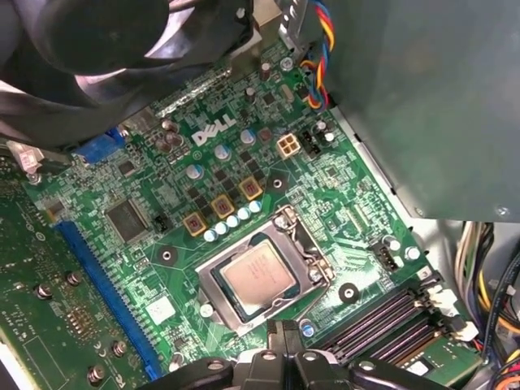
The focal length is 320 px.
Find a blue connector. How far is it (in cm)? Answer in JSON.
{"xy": [109, 142], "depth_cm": 17.4}
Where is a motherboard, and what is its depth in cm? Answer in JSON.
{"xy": [233, 211], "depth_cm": 18.0}
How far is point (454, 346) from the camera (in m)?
0.17
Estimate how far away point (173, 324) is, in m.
0.18
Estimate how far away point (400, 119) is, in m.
0.15
